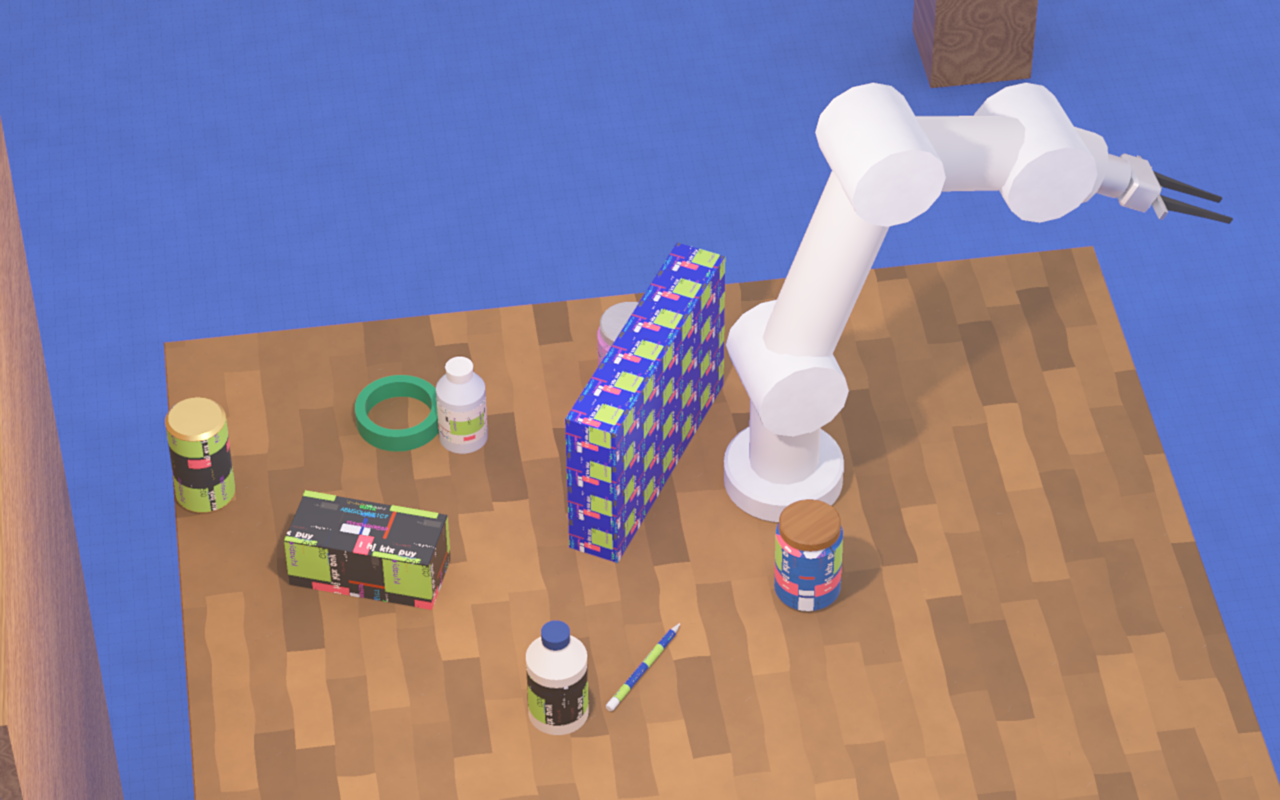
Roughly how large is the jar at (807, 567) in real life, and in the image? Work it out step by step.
True size ≈ 12.2 cm
Endpoints: (806, 610), (810, 499)
Size in the image = √((810 - 806)² + (610 - 499)²) = 111 px
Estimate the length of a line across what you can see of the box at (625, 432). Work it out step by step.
True size ≈ 34.0 cm
Endpoints: (569, 528), (724, 266)
Size in the image = √((724 - 569)² + (528 - 266)²) = 304 px
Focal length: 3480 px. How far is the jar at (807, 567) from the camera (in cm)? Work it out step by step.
Depth = focal length × true size / size in the image = 3480 × 12.2 / 111 = 382.5 cm
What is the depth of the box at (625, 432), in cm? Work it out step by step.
Depth = focal length × true size / size in the image = 3480 × 34.0 / 304 = 389.2 cm
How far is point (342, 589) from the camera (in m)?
3.754
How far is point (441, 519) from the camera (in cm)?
373.7
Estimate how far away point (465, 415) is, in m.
3.865
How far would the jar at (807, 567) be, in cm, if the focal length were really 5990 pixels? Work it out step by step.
Depth = focal length × true size / size in the image = 5990 × 12.2 / 111 = 658.4 cm
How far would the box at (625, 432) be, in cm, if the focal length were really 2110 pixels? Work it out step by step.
Depth = focal length × true size / size in the image = 2110 × 34.0 / 304 = 236.0 cm
